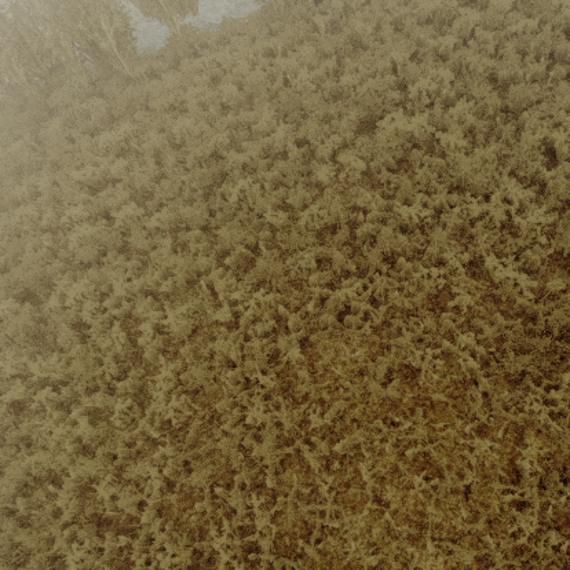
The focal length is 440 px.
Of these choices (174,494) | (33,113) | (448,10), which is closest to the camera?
(174,494)

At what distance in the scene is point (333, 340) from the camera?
7.36 meters

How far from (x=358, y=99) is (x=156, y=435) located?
7.15 meters

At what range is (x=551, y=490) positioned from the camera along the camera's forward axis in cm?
577

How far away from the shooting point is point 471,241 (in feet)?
24.5

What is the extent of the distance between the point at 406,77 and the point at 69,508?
32.6ft

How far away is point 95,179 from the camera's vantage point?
33.1ft

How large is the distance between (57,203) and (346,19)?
8.28m

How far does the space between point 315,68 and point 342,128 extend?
6.07 feet

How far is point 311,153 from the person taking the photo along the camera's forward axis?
9170mm

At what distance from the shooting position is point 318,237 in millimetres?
8266

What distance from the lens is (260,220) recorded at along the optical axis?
8499 mm

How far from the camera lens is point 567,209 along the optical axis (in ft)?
23.8

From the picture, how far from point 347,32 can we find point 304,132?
304 cm

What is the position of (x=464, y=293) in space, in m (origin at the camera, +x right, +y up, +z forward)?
(2.78, -0.12, 6.69)

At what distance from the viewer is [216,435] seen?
7.22 m

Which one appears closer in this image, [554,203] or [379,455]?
[379,455]

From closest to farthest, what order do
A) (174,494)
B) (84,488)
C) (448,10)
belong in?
(174,494) → (84,488) → (448,10)

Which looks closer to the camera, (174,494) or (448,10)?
(174,494)

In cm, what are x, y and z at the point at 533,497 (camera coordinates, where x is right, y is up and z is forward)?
(316, -267, 565)

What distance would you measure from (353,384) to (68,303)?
5.45 meters

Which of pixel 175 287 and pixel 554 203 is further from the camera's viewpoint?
pixel 175 287

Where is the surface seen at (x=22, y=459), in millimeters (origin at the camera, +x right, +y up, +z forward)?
(-4306, -2838, 7654)
